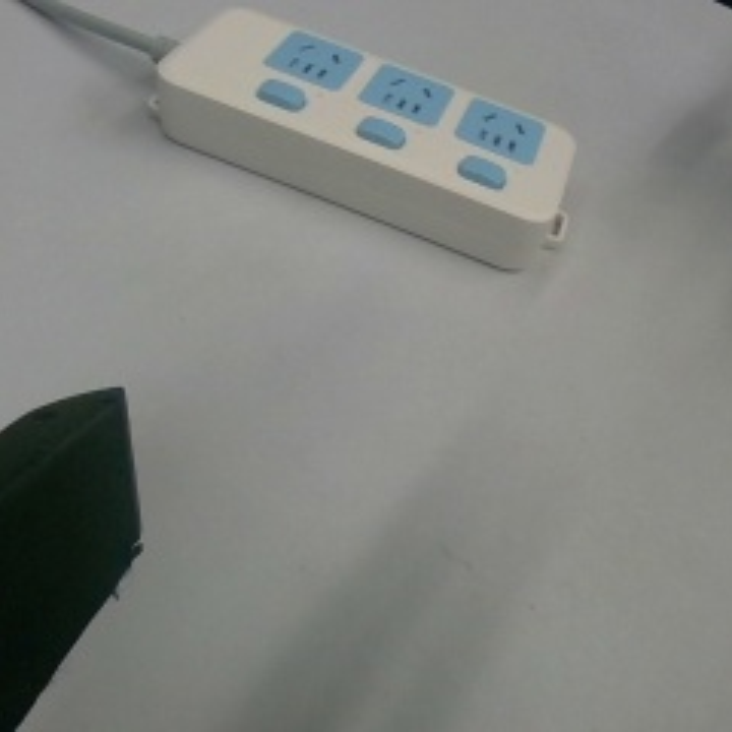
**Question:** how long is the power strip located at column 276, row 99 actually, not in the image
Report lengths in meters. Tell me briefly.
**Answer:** About 0.168 metres.

